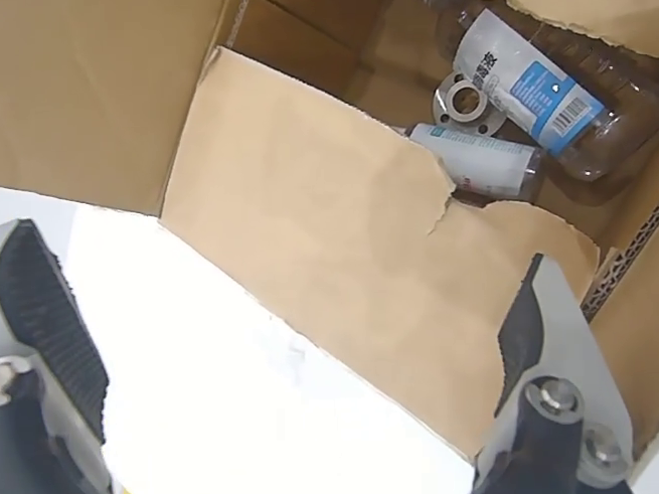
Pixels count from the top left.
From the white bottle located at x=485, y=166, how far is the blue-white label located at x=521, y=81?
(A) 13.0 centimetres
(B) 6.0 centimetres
B
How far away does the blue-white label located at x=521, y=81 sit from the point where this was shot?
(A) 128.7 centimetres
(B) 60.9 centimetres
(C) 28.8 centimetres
C
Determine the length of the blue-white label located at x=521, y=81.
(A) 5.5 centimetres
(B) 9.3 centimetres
B
